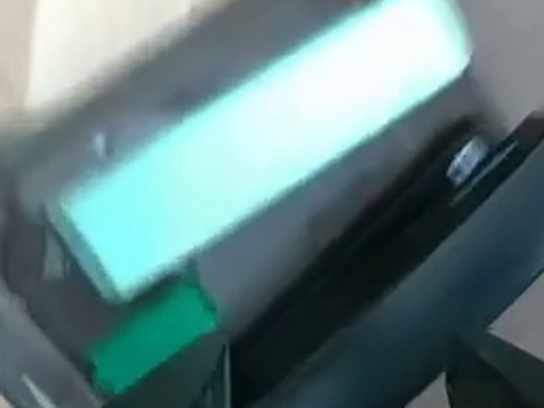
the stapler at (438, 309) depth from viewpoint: 18.4 cm.
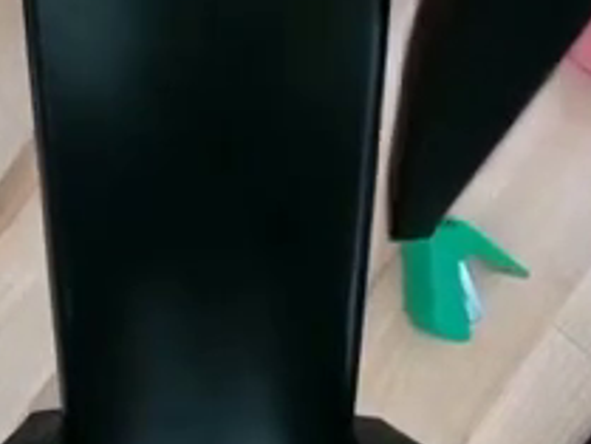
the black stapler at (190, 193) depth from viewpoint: 7.7 cm.
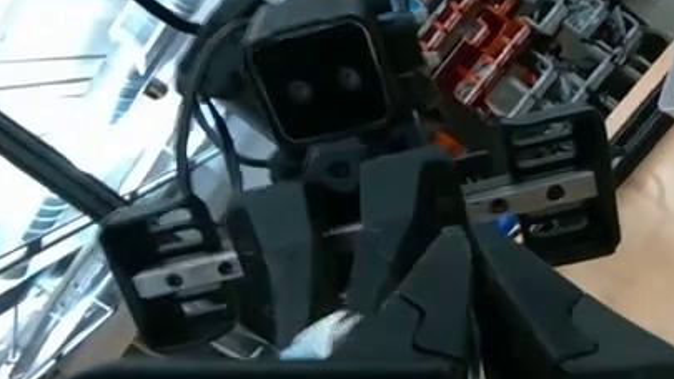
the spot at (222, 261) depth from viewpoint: 20.8 cm.
